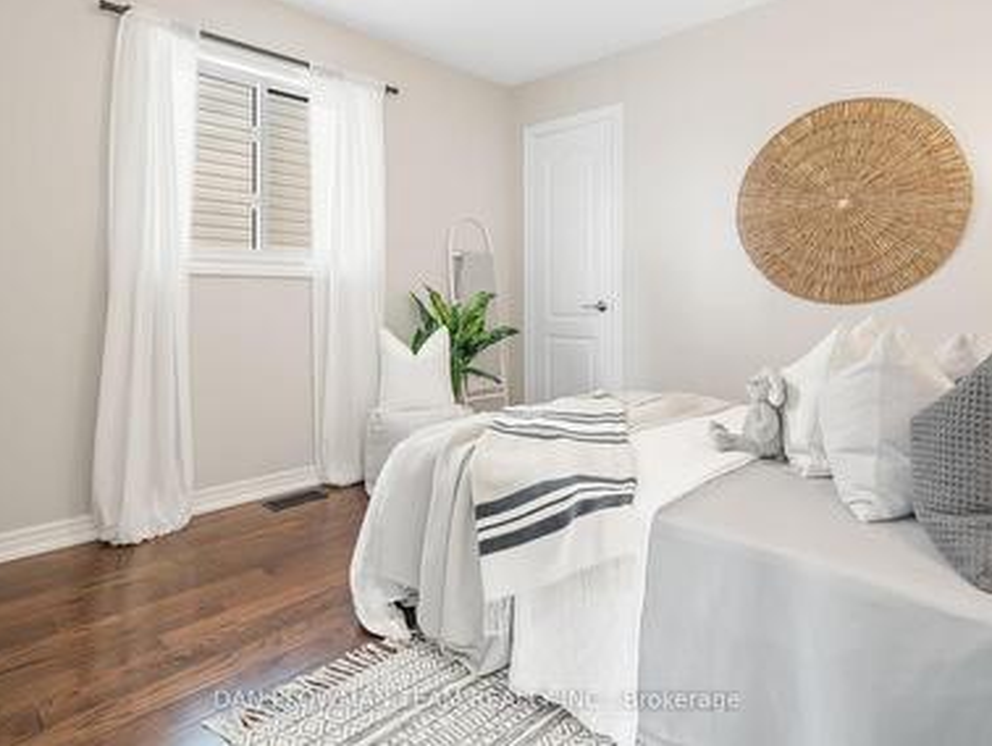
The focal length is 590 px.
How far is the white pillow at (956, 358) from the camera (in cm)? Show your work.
Opposite edges: (943, 374), (979, 341)
True size ≈ 12.6 cm
Size in the image = √((979 - 943)² + (374 - 341)²) = 49 px
Depth = focal length × true size / size in the image = 590 × 12.6 / 49 = 151.7 cm
